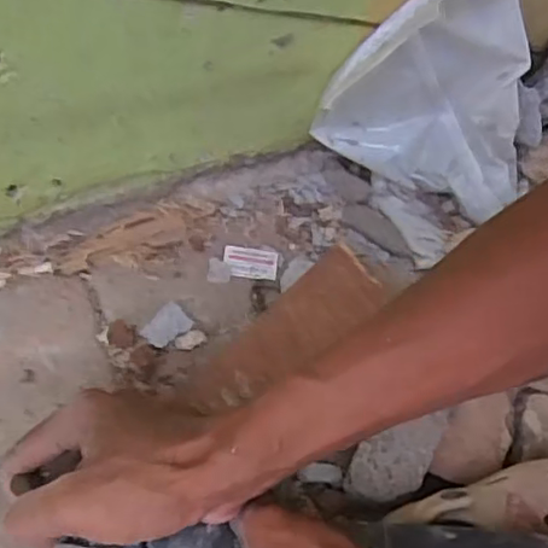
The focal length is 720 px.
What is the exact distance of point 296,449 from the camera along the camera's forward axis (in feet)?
1.089

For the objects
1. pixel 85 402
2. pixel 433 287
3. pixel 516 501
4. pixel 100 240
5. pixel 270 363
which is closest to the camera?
pixel 433 287

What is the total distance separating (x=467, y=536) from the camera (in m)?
0.364

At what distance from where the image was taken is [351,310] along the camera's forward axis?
53.1 centimetres

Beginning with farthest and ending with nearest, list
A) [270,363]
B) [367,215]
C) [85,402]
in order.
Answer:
[367,215] > [270,363] > [85,402]

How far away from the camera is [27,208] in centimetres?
52.0

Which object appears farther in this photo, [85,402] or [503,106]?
[503,106]

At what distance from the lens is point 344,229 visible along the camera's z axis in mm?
608

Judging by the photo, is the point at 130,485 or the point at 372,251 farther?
the point at 372,251

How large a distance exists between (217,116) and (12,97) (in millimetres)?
153

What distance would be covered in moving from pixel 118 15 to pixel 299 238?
0.249m

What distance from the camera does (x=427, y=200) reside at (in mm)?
635

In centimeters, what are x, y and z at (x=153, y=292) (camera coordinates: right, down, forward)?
(-9.1, 1.4, 54.2)

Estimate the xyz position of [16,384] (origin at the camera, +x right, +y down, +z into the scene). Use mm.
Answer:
(-176, 75, 486)

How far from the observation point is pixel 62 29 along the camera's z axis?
0.411 m

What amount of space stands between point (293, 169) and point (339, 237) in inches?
3.05

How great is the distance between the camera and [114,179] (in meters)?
0.535

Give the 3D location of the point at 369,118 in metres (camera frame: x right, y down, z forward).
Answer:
(0.079, -0.128, 0.595)

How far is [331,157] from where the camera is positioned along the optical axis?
633 mm

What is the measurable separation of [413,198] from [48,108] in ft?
1.033

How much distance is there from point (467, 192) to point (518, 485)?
0.842 feet

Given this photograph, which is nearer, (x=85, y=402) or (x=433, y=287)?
(x=433, y=287)

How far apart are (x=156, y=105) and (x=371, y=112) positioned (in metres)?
0.189
